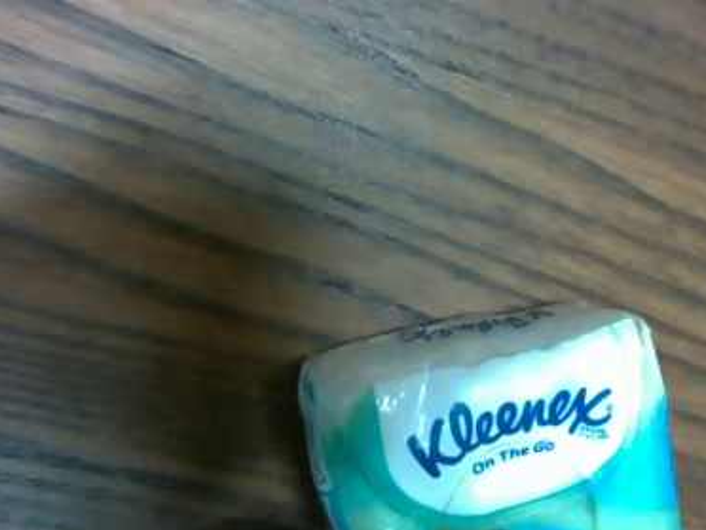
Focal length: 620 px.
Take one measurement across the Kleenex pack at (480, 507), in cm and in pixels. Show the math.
Real size ≈ 5.2 cm
Opposite edges: (332, 523), (674, 488)
Size in pixels = sqrt((674 - 332)^2 + (523 - 488)^2) = 344 px
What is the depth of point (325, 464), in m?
0.086
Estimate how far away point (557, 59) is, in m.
0.104
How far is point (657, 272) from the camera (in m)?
0.116
